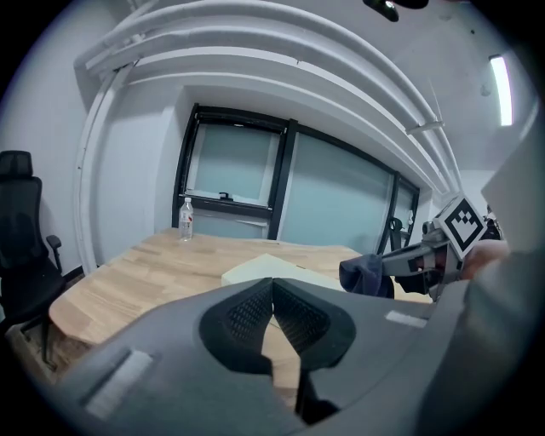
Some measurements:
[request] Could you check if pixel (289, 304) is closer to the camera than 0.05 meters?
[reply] Nope.
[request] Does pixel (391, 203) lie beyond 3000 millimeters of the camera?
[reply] Nope.
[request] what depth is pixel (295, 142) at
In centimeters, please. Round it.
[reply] 118 centimeters.
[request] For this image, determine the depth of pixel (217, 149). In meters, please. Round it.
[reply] 1.06 meters.
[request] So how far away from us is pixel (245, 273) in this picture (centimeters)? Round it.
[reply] 37 centimeters.
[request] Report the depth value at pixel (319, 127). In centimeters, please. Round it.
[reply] 107 centimeters.
